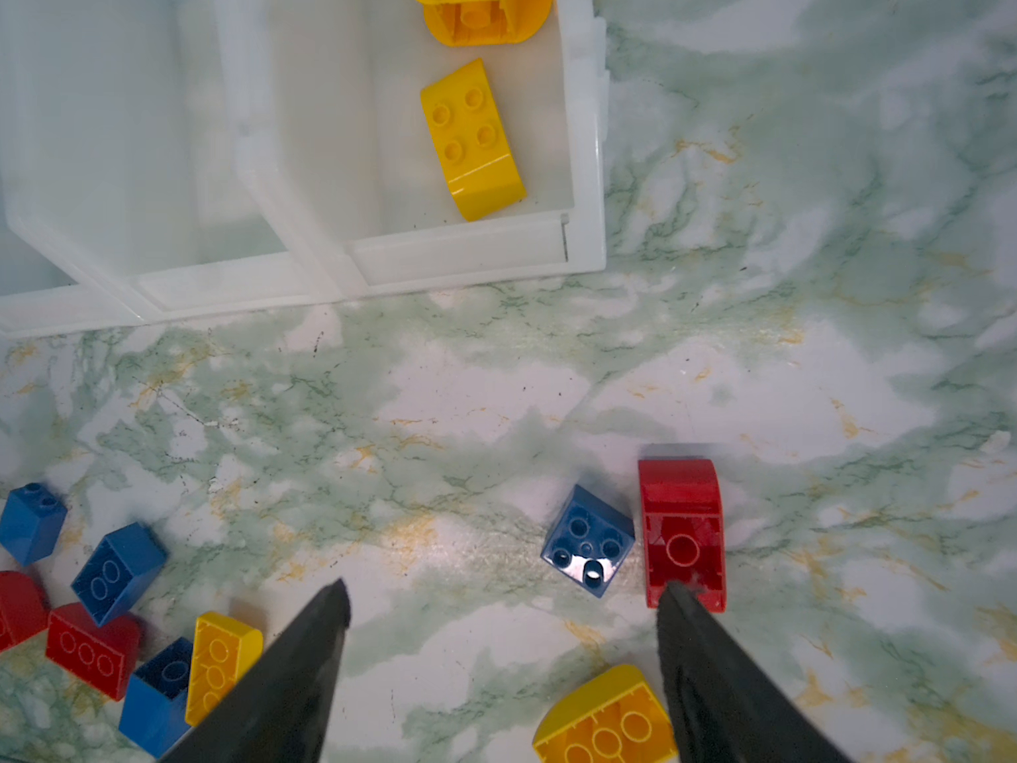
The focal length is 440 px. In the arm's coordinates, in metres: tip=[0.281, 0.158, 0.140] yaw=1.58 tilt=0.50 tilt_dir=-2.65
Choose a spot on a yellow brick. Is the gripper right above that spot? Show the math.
Yellow brick: pixel (461, 112)
Where the gripper would land: (557, 454)
Offset right in the picture ≈ -0.040 m
Offset up in the picture ≈ 0.148 m
Picture right, in the arm's axes = (cos(yaw), sin(yaw)) = (cos(1.58), sin(1.58)) = (-0.009, 1.000)
Picture up, in the arm's axes = (-sin(yaw), cos(yaw)) = (-1.000, -0.009)
Move = offset right * picture right + offset up * picture up = -0.040 * (-0.009, 1.000) + 0.148 * (-1.000, -0.009) = (-0.148, -0.041) m
New position = tip + move = (0.281, 0.158) + (-0.148, -0.041) = (0.133, 0.117) m
Length of the move = sqrt((-0.148)^2 + (-0.041)^2) = 0.154 m
Lined up (within 0.02 m)? 0.154 >= 0.02, so no
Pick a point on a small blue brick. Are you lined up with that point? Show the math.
Small blue brick: pixel (593, 532)
Where the gripper would land: (557, 454)
Offset right in the picture ≈ 0.018 m
Offset up in the picture ≈ -0.028 m
Picture right, in the arm's axes = (cos(yaw), sin(yaw)) = (cos(1.58), sin(1.58)) = (-0.009, 1.000)
Picture up, in the arm's axes = (-sin(yaw), cos(yaw)) = (-1.000, -0.009)
Move = offset right * picture right + offset up * picture up = 0.018 * (-0.009, 1.000) + (-0.028) * (-1.000, -0.009) = (0.028, 0.018) m
New position = tip + move = (0.281, 0.158) + (0.028, 0.018) = (0.309, 0.176) m
Length of the move = sqrt(0.028^2 + 0.018^2) = 0.033 m
Lined up (within 0.02 m)? 0.033 >= 0.02, so no
